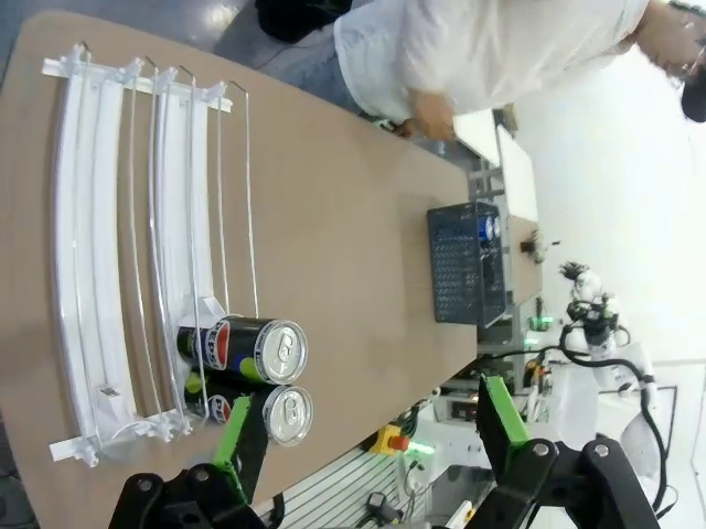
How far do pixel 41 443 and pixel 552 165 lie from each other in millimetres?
5000

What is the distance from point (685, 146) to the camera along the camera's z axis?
10.674ft

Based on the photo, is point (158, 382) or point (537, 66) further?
point (537, 66)

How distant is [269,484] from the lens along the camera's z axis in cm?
49.5

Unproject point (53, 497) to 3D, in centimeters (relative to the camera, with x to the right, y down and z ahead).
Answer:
(-29.1, 20.2, 25.6)

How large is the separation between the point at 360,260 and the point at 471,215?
1.074ft

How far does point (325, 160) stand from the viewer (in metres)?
0.625

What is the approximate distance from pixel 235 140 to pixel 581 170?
182.52 inches

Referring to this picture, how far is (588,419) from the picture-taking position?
2661mm

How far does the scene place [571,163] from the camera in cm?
410.6

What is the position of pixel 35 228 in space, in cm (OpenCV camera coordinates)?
(-29.1, -5.0, 27.0)

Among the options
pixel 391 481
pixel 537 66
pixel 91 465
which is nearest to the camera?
pixel 91 465

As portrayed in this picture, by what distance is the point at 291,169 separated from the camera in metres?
0.558

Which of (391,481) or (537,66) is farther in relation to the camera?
(391,481)

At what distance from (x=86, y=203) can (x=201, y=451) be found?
29.8 cm

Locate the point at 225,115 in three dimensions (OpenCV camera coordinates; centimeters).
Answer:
(-17.2, -21.5, 45.6)

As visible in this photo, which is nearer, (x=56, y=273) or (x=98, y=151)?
(x=56, y=273)

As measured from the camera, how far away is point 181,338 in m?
0.385

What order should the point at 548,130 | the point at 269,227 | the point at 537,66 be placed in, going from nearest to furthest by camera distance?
the point at 269,227 < the point at 537,66 < the point at 548,130

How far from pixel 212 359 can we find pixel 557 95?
5.147 meters

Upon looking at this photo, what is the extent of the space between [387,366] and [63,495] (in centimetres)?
60.1

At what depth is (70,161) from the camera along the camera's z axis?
0.293 m

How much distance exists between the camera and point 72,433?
0.286 m
